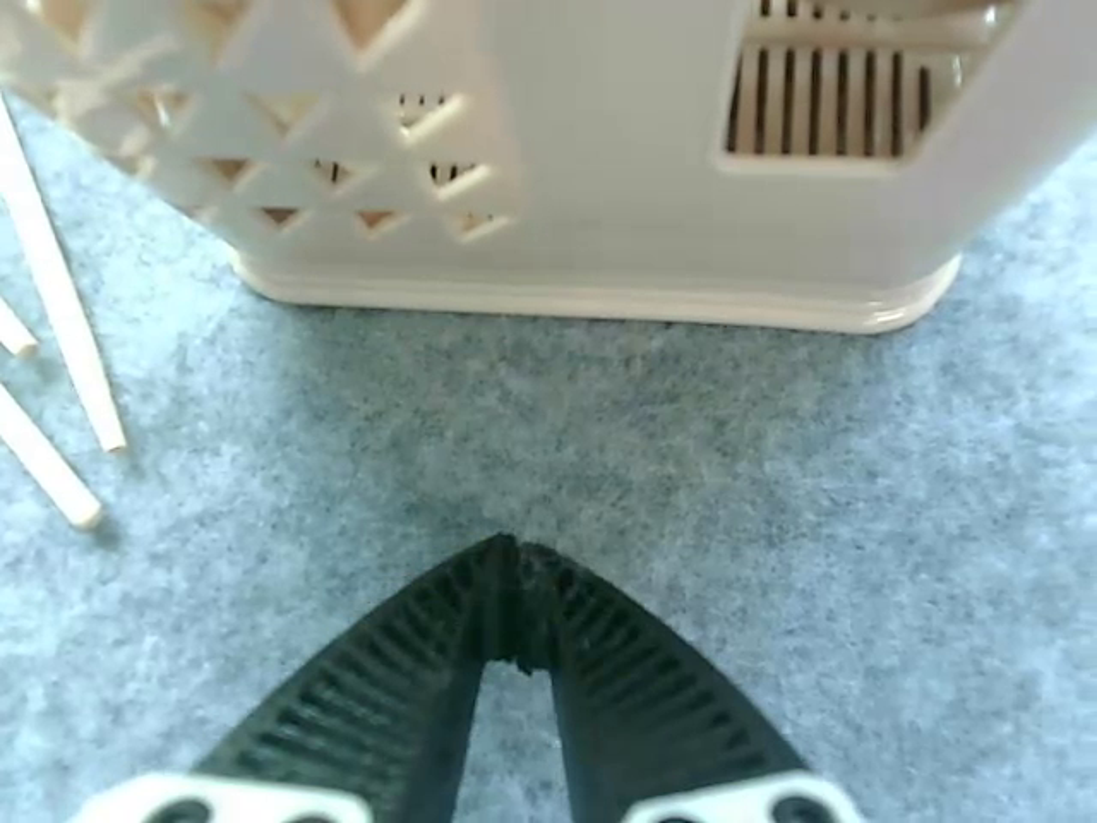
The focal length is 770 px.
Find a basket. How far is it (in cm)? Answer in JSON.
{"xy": [583, 189], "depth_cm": 10.4}
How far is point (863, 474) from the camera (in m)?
0.14
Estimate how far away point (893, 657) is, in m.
0.13
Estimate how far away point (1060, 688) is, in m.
0.13
